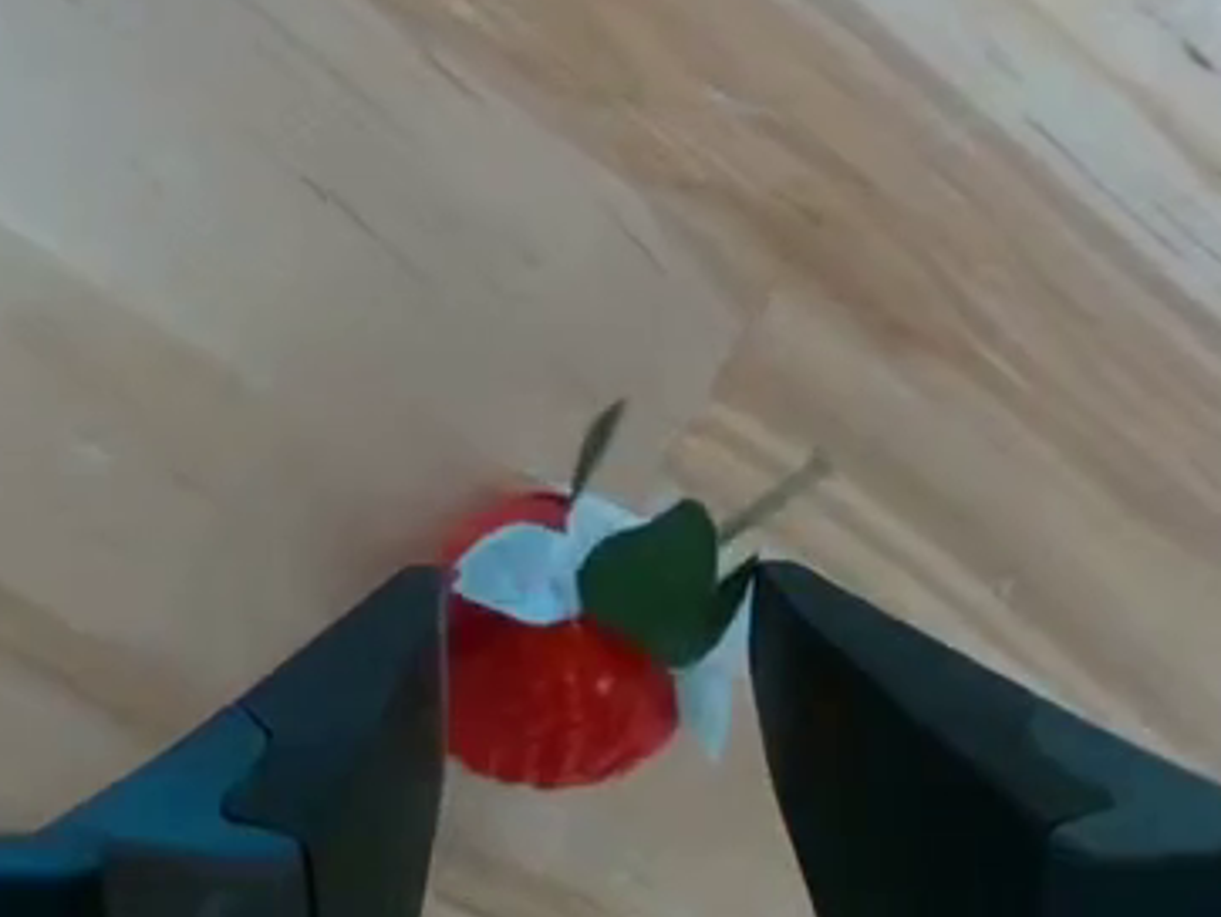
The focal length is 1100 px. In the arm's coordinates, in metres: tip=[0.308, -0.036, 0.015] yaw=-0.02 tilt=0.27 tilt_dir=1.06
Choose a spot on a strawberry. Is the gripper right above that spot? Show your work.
Strawberry: pixel (561, 669)
Going straight down, the gripper lands at: (589, 577)
Gap right in the image ≈ -0.004 m
Gap up in the image ≈ -0.011 m
Image right, in the arm's axes = (cos(yaw), sin(yaw)) = (cos(-0.02), sin(-0.02)) = (1.000, -0.020)
Image up, in the arm's axes = (-sin(yaw), cos(yaw)) = (0.020, 1.000)
Move = gap right × image right + gap up × image up = -0.004 × (1.000, -0.020) + (-0.011) × (0.020, 1.000) = (-0.004, -0.011) m
Target = tip + move = (0.308, -0.036) + (-0.004, -0.011) = (0.304, -0.047) m
Distance to move = √((-0.004)² + (-0.011)²) = 0.012 m
Lined up (within 0.02 m)? 0.012 < 0.02, so yes
